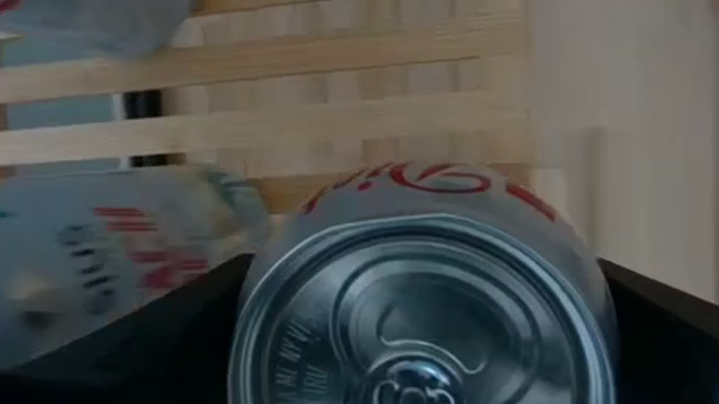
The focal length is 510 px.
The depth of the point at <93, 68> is 21.2cm.
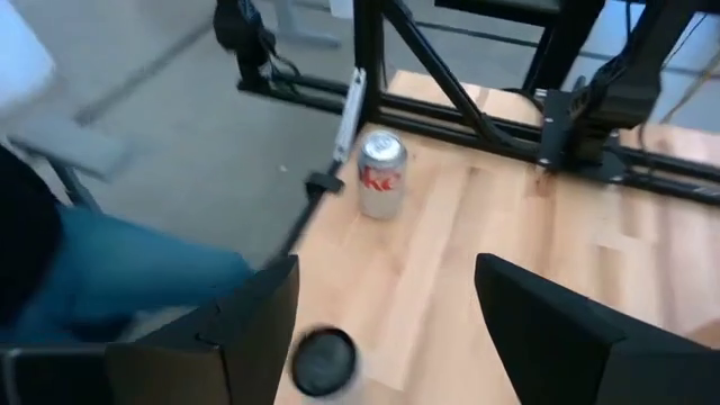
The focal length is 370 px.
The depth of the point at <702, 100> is 205.9cm.
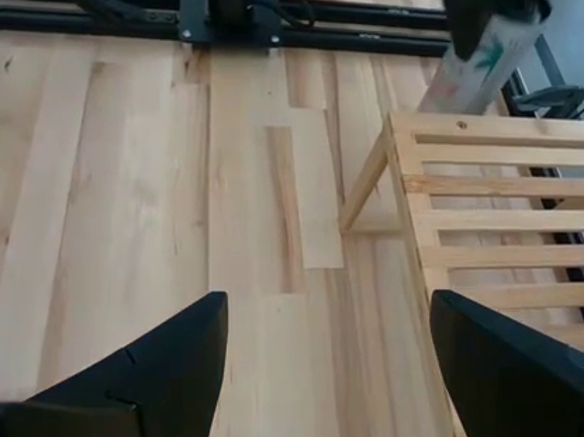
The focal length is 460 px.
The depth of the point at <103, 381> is 6.3cm.
